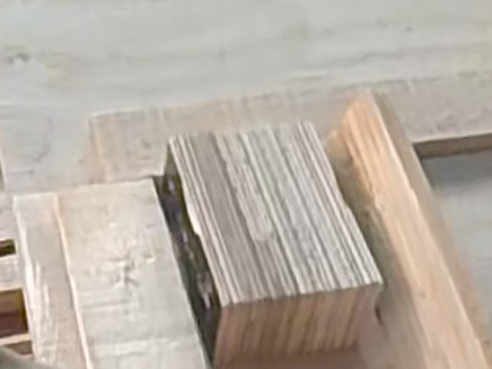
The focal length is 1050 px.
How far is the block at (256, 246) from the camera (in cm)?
59.9
